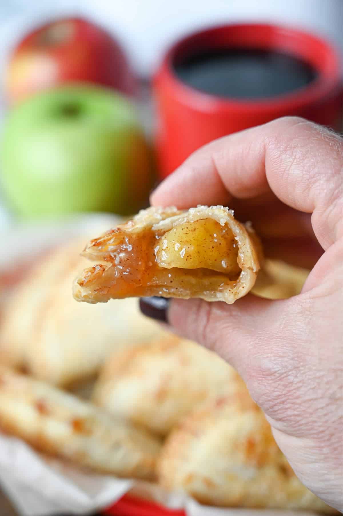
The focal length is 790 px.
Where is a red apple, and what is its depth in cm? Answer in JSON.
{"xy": [67, 59], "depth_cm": 48.6}
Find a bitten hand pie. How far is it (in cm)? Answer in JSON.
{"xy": [172, 257], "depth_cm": 25.9}
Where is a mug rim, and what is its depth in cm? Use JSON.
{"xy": [274, 43], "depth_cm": 41.1}
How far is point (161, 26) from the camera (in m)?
0.54
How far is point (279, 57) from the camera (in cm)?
40.7
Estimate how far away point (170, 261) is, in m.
0.26
